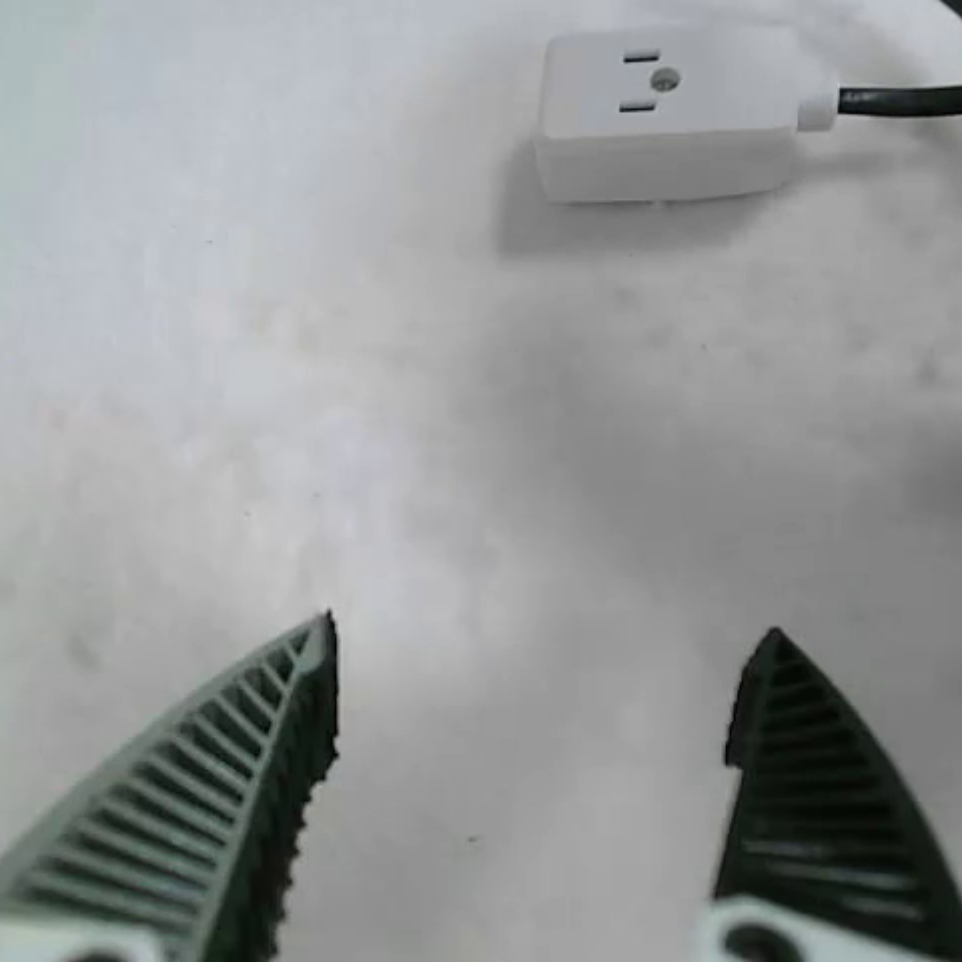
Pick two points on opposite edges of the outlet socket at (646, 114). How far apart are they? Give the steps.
Actual span ≈ 5.6 cm
Edge pixels: (539, 117), (837, 109)
Span in the image = √((837 − 539)² + (117 − 109)²) = 298 px
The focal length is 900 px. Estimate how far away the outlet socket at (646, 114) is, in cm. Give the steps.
Depth = focal length × actual span / span in the image = 900 × 5.6 / 298 = 16.9 cm
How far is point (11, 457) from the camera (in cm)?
22.3
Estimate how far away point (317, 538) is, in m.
0.190
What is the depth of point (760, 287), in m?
0.180
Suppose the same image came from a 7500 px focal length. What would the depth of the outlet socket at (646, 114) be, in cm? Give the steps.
Depth = focal length × actual span / span in the image = 7500 × 5.6 / 298 = 140.9 cm
